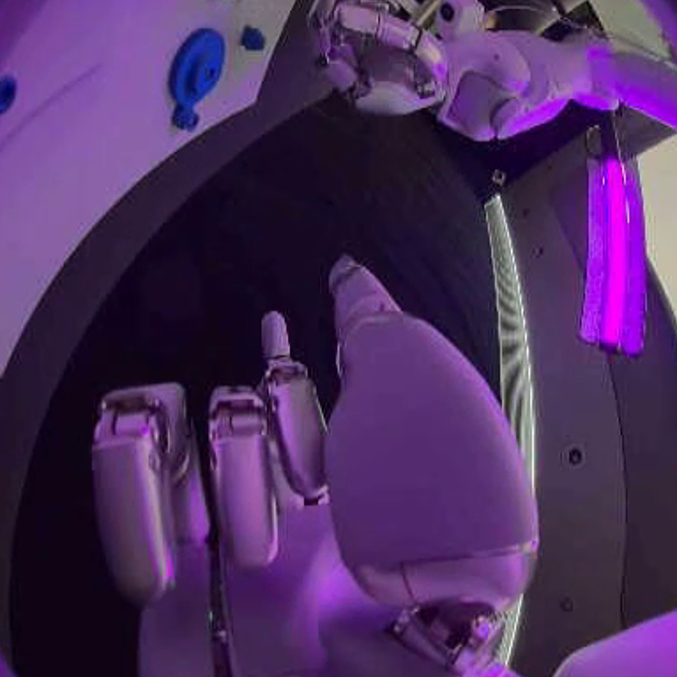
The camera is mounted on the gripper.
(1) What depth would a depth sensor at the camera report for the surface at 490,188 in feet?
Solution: It's 6.9 feet away.
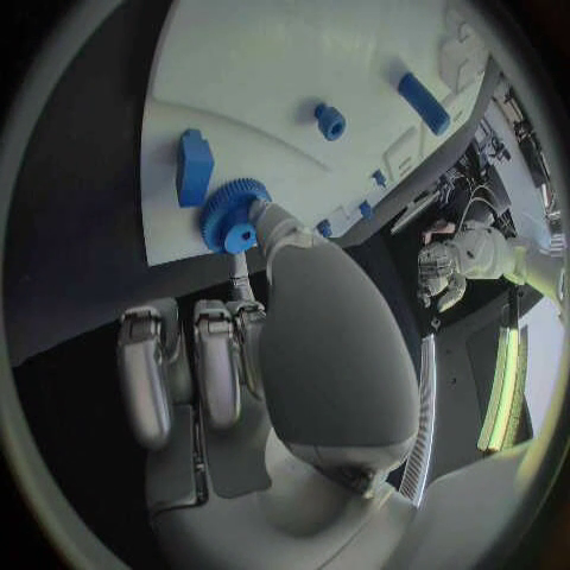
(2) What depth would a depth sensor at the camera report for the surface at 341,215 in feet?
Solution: It's 0.9 feet away.
